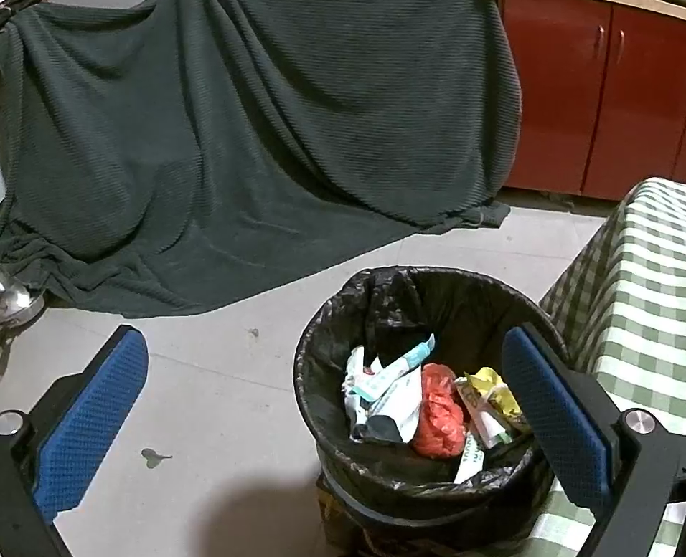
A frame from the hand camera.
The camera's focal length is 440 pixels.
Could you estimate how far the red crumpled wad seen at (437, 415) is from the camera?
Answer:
14.4 inches
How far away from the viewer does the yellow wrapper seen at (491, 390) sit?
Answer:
14.4 inches
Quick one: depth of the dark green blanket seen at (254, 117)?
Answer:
53.2 inches
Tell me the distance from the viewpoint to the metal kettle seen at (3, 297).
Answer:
38.0 inches
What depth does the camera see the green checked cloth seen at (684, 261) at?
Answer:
12.2 inches
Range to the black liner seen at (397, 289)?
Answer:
16.4 inches
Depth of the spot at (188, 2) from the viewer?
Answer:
46.8 inches
